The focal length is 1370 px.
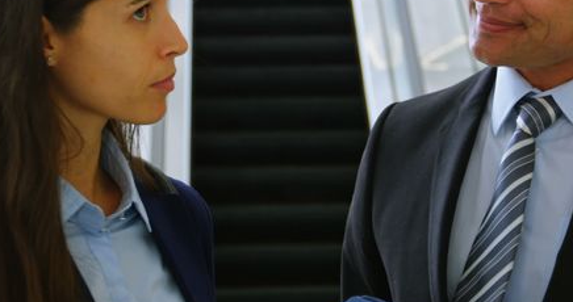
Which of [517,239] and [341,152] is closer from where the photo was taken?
[517,239]

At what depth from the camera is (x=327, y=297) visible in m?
5.93

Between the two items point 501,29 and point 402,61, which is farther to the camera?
point 402,61

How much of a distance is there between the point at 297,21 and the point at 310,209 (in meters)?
1.95

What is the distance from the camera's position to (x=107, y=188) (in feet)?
7.22

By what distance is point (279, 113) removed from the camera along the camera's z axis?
7303 millimetres

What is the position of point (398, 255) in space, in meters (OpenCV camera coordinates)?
(0.17, 0.15, 2.02)

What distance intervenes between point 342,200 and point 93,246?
187 inches

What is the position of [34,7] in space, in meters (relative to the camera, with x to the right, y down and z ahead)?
(-0.35, -0.20, 1.95)

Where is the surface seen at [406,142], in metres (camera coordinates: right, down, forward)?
(0.19, -0.01, 2.16)

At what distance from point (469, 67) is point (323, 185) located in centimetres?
93

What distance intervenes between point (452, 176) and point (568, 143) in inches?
7.0

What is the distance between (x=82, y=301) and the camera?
194 centimetres

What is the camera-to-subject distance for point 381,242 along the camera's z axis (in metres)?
2.07

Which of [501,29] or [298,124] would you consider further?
[298,124]

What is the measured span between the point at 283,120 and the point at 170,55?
17.2 ft

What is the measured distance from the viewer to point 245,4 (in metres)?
8.41

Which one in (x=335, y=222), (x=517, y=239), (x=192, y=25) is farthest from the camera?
(x=192, y=25)

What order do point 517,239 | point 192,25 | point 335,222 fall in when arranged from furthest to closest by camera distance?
point 192,25
point 335,222
point 517,239

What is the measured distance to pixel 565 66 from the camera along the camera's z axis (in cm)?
203

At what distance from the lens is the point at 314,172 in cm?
679

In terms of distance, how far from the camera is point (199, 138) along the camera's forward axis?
7.07 m

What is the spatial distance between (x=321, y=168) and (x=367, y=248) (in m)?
4.68
